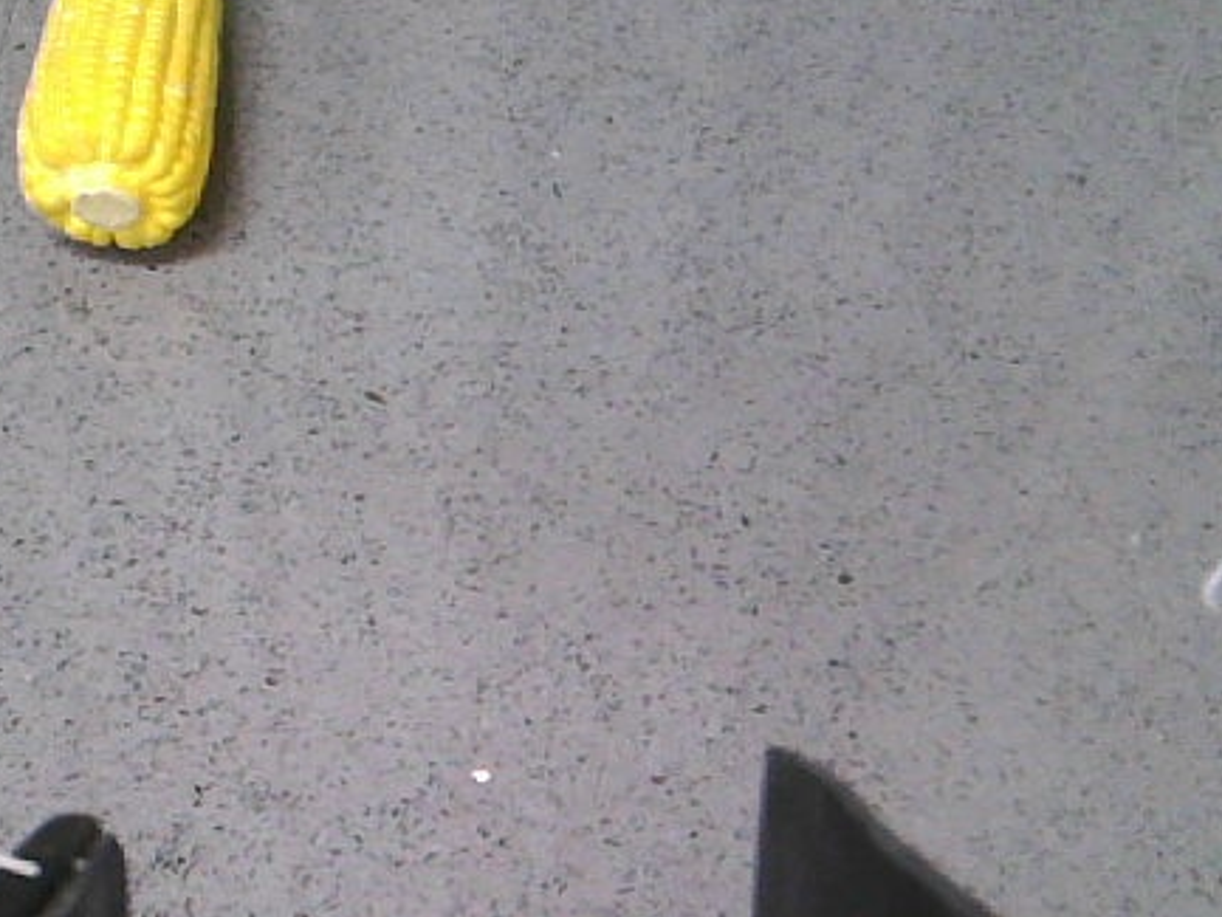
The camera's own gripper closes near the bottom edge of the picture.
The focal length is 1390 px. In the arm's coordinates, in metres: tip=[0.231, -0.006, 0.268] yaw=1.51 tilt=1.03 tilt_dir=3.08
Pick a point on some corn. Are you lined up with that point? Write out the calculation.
Corn: pixel (114, 122)
Spot straight below the gripper: below the image
Error right in the image ≈ -0.084 m
Error up in the image ≈ 0.264 m
Image right, in the arm's axes = (cos(yaw), sin(yaw)) = (cos(1.51), sin(1.51)) = (0.061, 0.998)
Image up, in the arm's axes = (-sin(yaw), cos(yaw)) = (-0.998, 0.061)
Move = error right · image right + error up · image up = -0.084 · (0.061, 0.998) + 0.264 · (-0.998, 0.061) = (-0.269, -0.068) m
New position = tip + move = (0.231, -0.006) + (-0.269, -0.068) = (-0.038, -0.074) m
Length of the move = √((-0.269)² + (-0.068)²) = 0.277 m
Lined up (within 0.02 m)? 0.277 ≥ 0.02, so no
